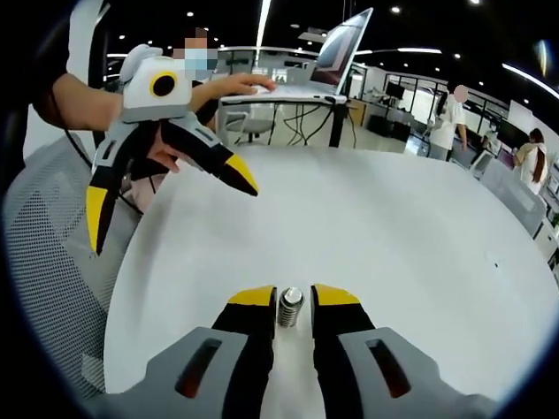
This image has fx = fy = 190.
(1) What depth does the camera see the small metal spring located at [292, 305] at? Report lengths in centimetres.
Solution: 11.3 centimetres
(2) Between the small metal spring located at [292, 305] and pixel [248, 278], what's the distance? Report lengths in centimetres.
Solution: 7.3 centimetres
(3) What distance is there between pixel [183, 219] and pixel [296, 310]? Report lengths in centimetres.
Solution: 19.5 centimetres
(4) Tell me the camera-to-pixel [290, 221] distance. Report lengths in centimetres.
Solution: 24.7 centimetres
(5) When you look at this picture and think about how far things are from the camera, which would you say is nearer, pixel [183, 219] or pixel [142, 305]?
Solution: pixel [142, 305]
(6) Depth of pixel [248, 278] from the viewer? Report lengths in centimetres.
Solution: 17.5 centimetres
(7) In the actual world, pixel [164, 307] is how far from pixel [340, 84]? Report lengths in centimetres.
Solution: 46.1 centimetres
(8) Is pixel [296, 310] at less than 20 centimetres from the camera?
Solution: yes
